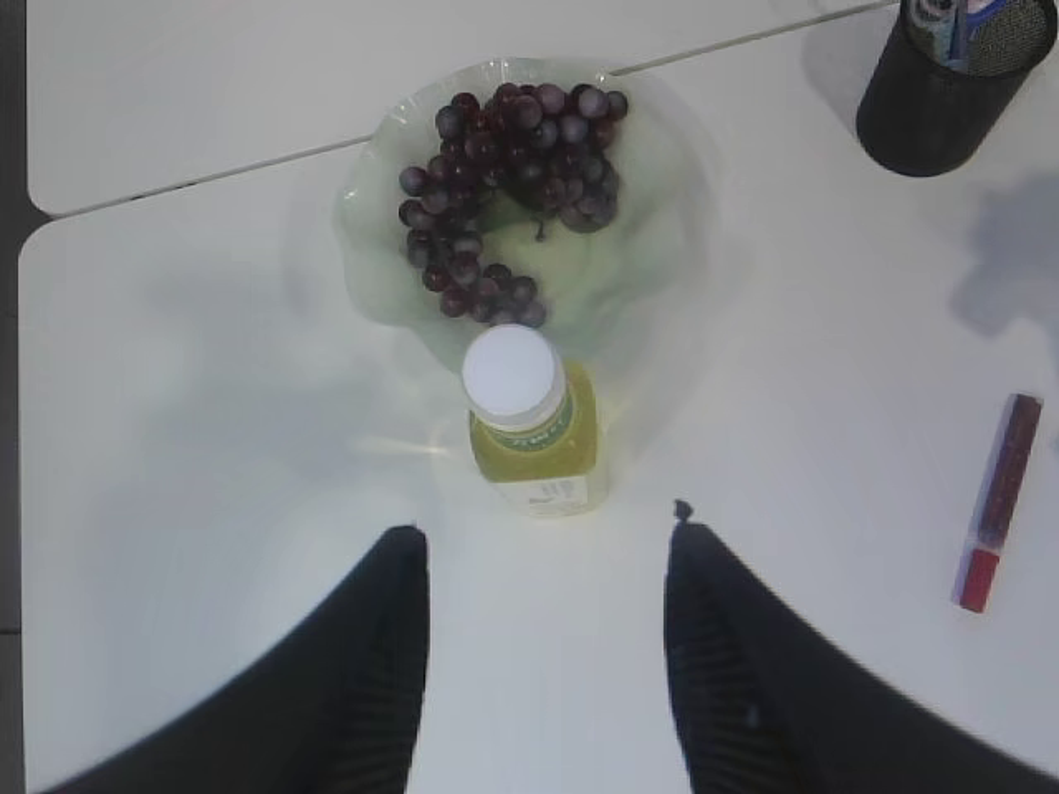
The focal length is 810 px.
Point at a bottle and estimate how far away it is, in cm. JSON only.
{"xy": [535, 429], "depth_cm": 33.3}
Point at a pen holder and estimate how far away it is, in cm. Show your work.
Pixel: (924, 116)
Opposite edges: (884, 50), (1010, 100)
Span in pixels = sqrt((1010 - 884)**2 + (100 - 50)**2) = 136 px
True span ~ 7.6 cm
Depth = focal length * true span / span in pixels = 810 * 7.6 / 136 = 45.3 cm
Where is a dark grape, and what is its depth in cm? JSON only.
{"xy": [414, 181], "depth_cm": 52.0}
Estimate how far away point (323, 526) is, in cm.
52.2
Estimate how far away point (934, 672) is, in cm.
45.2
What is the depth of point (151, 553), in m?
0.533
